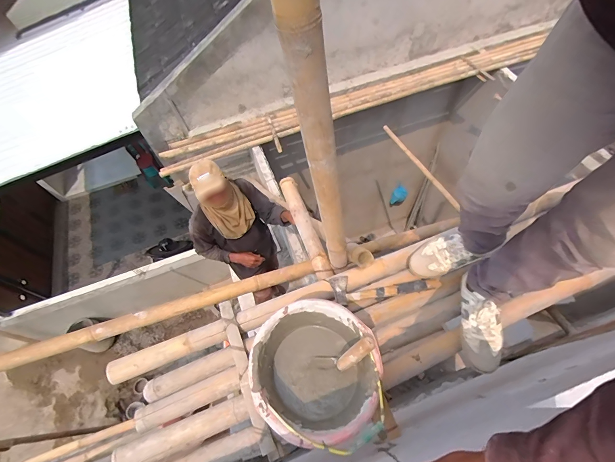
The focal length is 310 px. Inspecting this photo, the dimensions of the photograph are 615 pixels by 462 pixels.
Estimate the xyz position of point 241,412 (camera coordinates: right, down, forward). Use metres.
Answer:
(-0.169, 0.466, 0.806)

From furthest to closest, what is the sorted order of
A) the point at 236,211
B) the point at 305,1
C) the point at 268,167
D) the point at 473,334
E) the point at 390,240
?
the point at 268,167 → the point at 236,211 → the point at 390,240 → the point at 473,334 → the point at 305,1

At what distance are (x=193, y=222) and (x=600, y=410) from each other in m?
1.724

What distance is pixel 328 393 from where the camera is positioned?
2.424ft

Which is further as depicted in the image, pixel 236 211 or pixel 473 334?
pixel 236 211

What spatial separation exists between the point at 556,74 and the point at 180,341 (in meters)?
0.989

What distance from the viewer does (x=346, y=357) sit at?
2.278 ft

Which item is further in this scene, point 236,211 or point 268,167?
point 268,167

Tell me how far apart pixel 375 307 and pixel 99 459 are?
190.0cm

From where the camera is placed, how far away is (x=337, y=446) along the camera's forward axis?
609mm

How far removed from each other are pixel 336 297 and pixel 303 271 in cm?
21.3

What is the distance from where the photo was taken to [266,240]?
2095mm

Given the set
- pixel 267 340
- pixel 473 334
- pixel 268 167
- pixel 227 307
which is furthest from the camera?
pixel 268 167

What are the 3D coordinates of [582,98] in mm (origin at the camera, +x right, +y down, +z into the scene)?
(375, -181, 428)

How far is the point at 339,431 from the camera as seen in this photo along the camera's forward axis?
0.628m

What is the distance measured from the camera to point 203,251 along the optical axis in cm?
187.9

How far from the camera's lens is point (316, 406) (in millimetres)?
721

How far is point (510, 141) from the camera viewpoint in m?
0.496

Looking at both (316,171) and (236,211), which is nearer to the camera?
(316,171)

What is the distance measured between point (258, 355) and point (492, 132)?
2.074ft

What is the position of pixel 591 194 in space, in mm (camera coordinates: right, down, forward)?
(465, -60, 514)

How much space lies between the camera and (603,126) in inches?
16.93

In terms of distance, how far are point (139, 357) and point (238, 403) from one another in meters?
0.314
